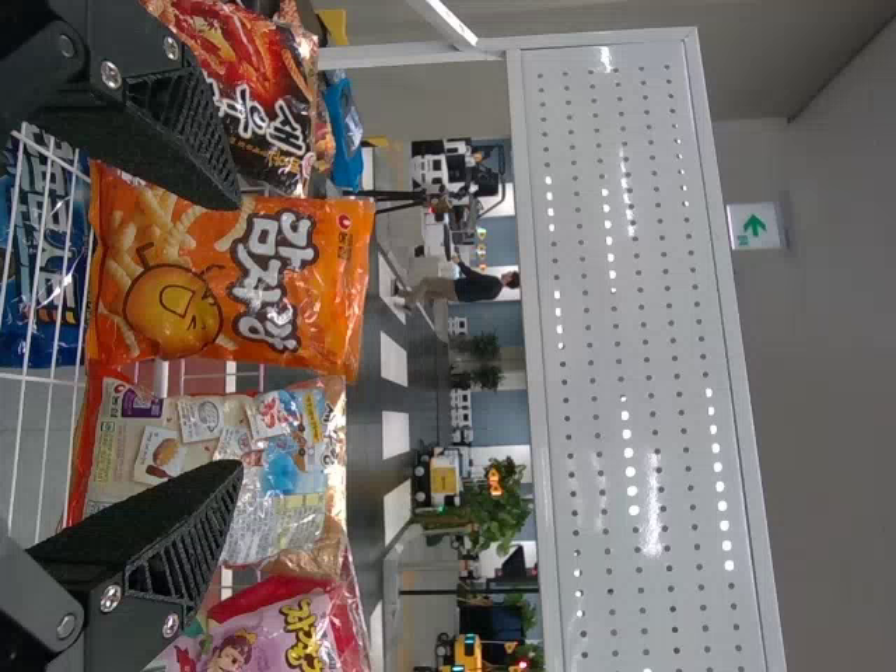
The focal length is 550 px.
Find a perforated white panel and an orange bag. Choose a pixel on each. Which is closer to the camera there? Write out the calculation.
Perforated white panel: at (644, 352), depth ≈ 48.5 cm
Orange bag: at (212, 280), depth ≈ 43.8 cm
Compare the depths: 43.8 < 48.5
Closer to the camera: orange bag
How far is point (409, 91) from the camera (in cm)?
224.4
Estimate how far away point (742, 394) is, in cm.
47.1
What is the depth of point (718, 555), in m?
0.449
